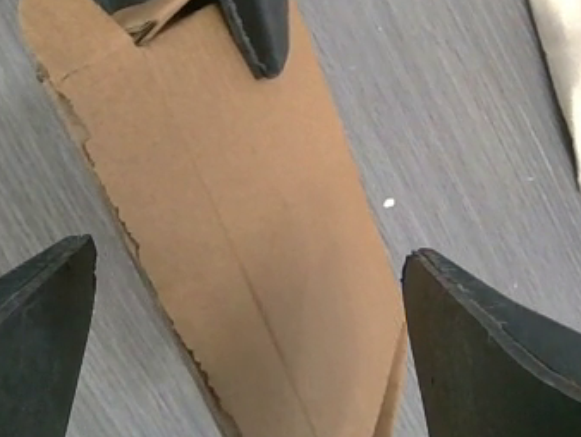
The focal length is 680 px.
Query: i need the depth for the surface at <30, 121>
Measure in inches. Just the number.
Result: 9.2
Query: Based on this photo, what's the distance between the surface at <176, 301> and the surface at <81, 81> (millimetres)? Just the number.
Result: 42
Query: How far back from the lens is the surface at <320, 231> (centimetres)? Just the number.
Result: 17.7
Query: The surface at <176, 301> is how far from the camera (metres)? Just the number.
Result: 0.123
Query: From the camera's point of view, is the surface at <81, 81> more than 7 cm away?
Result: Yes
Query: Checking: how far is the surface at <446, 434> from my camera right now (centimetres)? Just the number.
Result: 12.0
